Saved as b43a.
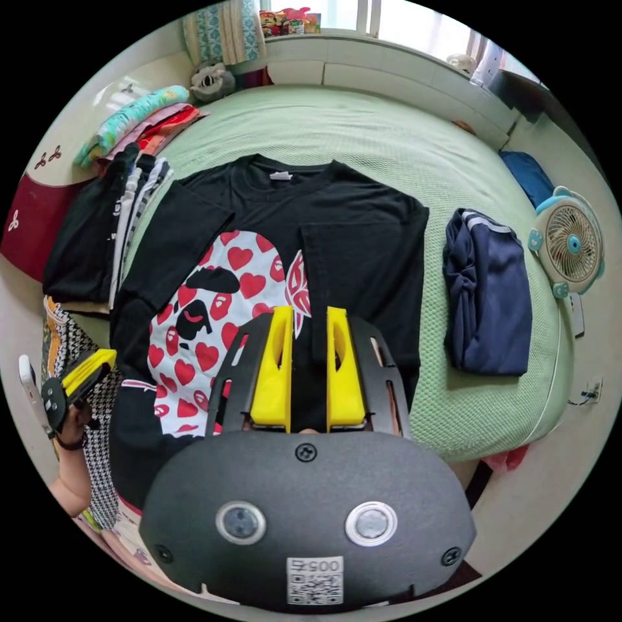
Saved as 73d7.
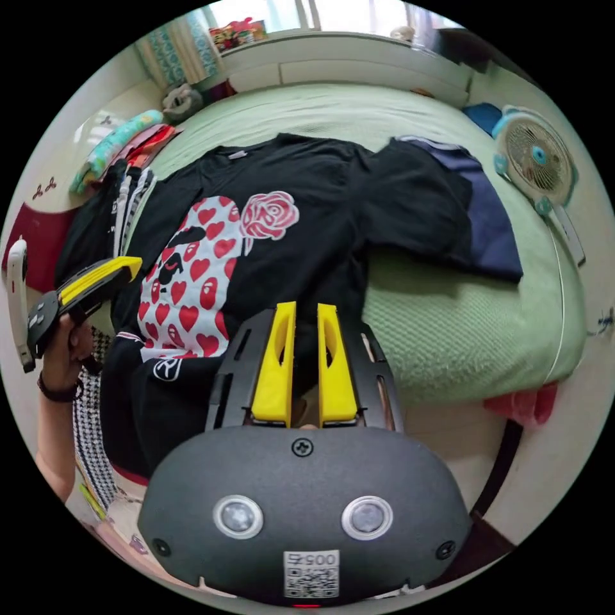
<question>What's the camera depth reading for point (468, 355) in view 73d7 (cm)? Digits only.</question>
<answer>18.0</answer>
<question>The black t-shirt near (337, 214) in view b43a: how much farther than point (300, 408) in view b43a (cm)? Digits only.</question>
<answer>6.1</answer>
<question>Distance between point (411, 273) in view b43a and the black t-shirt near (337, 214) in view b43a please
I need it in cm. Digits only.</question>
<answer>15.4</answer>
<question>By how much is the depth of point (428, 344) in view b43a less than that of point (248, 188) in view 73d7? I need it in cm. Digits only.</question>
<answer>5.6</answer>
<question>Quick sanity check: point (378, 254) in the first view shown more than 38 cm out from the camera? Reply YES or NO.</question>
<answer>NO.</answer>
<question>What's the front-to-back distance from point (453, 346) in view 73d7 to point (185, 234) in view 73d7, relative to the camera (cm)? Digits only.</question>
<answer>9.8</answer>
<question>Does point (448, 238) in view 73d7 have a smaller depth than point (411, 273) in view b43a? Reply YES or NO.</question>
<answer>YES.</answer>
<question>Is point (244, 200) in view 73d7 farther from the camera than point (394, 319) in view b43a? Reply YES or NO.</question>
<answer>YES.</answer>
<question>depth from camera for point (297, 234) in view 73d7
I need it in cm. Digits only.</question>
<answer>24.0</answer>
